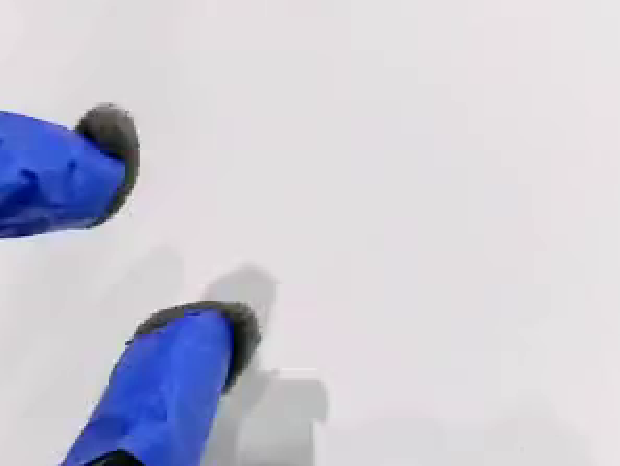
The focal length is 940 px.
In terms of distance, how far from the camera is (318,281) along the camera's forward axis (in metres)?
0.171

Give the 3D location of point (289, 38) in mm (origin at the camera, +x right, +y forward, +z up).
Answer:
(-4, 194, 40)

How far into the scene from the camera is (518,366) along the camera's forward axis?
0.143m

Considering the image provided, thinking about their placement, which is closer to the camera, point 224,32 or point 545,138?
point 545,138

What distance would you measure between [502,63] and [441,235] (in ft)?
0.102

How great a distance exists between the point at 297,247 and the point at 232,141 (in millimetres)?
32

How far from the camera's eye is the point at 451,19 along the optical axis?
0.170 m

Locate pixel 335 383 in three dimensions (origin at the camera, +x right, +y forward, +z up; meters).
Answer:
(0.004, 0.162, -0.026)

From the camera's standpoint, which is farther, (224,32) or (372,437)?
(224,32)

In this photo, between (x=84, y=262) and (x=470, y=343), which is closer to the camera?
(x=470, y=343)

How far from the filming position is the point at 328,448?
0.522 ft

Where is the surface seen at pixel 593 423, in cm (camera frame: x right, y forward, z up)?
(4.0, 13.4, -2.7)

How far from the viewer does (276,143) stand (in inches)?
7.42

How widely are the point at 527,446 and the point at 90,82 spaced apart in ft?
0.468

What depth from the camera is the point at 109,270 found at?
20.7 centimetres

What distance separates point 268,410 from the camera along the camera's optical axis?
0.169 meters

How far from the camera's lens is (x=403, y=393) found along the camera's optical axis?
0.153 m

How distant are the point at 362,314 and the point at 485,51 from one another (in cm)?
5.0

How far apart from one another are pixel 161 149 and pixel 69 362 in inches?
2.00

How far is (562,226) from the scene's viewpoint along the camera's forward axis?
0.145 metres

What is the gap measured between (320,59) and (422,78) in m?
0.026
